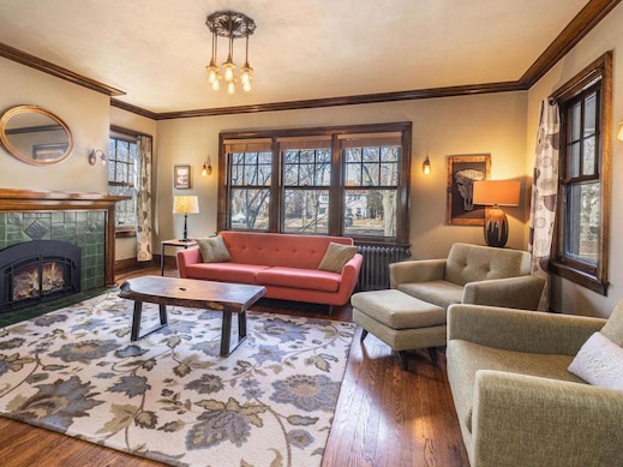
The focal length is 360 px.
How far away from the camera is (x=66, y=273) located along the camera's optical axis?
13.7 ft

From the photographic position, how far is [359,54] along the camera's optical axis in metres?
3.59

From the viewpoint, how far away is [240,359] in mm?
2730

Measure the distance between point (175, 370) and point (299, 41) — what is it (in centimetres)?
294

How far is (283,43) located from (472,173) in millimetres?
2765

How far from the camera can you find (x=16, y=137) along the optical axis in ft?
11.7

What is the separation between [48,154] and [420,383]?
4386 millimetres

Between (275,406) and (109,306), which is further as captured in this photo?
(109,306)

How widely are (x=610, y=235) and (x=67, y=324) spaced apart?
4499 millimetres

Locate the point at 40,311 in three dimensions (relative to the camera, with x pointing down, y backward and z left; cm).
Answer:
(81, -357, 281)

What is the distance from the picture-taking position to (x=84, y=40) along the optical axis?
10.7 feet

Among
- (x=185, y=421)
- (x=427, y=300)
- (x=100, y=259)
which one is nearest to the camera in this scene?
(x=185, y=421)

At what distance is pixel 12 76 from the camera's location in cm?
352

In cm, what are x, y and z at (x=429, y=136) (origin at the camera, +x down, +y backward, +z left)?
(-125, -476, -149)

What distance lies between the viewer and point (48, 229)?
3938 millimetres

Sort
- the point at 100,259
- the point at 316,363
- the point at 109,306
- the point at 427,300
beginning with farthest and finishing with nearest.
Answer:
the point at 100,259 → the point at 109,306 → the point at 427,300 → the point at 316,363

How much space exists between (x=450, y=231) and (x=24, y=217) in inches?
194

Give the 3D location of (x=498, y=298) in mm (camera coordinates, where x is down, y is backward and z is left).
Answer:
(494, -2868, -1419)

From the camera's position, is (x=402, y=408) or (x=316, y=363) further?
(x=316, y=363)

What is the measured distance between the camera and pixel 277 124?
17.5 feet

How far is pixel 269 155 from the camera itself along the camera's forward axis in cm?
546

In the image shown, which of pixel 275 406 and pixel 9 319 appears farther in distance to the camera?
pixel 9 319

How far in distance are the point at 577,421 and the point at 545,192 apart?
291 cm
